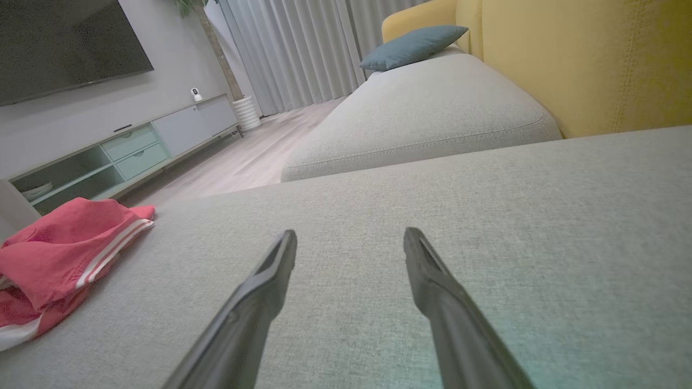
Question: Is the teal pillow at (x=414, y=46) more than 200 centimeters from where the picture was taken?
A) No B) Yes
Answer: A

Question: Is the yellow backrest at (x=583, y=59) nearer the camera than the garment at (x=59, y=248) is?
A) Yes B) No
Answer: B

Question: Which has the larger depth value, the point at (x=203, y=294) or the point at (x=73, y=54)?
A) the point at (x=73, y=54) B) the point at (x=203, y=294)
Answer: A

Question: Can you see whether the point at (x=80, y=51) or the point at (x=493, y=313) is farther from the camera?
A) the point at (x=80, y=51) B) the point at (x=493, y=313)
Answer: A

